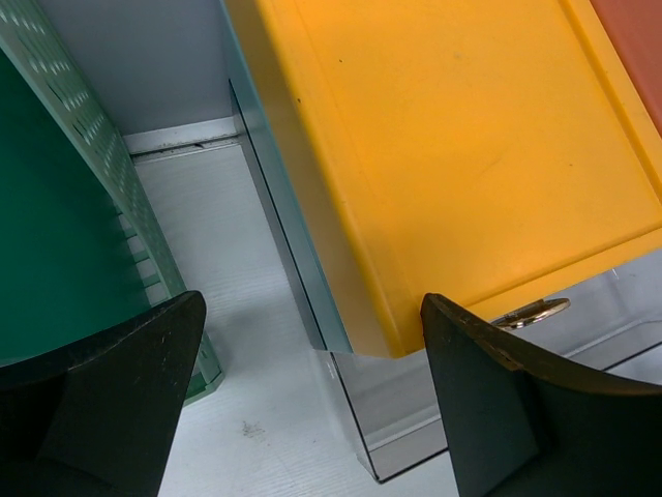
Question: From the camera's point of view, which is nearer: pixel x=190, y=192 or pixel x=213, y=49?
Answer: It looks like pixel x=213, y=49 is nearer.

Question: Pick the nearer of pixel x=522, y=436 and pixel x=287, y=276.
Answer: pixel x=522, y=436

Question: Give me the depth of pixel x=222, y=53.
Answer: Maybe 12.5 inches.

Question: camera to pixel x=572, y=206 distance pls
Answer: Its depth is about 6.8 inches.

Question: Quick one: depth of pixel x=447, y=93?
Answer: Estimated at 6.8 inches.

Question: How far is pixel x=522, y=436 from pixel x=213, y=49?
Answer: approx 13.0 inches

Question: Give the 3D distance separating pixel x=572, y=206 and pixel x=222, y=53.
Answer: 10.8 inches

